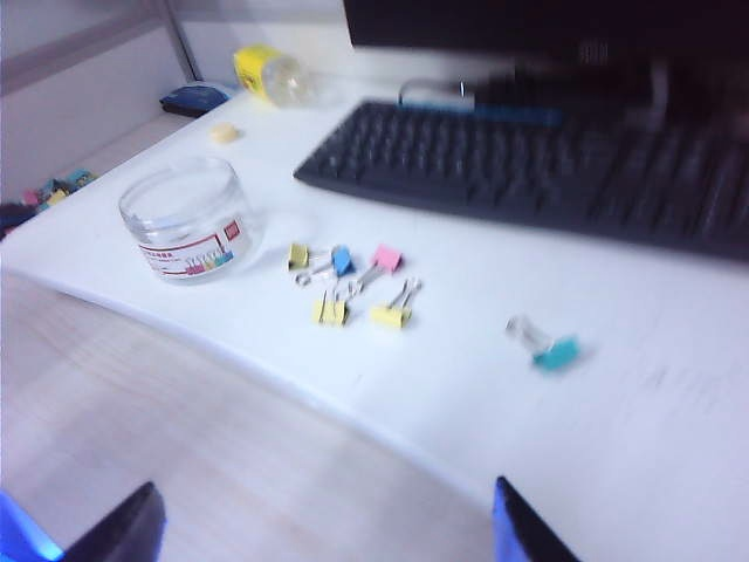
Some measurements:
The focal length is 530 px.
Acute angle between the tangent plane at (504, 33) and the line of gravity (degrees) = 1
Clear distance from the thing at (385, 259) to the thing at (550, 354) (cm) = 10.1
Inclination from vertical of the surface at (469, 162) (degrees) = 83
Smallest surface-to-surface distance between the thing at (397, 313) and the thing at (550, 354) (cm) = 6.6
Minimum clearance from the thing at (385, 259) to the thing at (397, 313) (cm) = 1.5
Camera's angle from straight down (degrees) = 50
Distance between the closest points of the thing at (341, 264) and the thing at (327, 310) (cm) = 1.9
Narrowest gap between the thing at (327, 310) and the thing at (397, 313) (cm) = 1.9
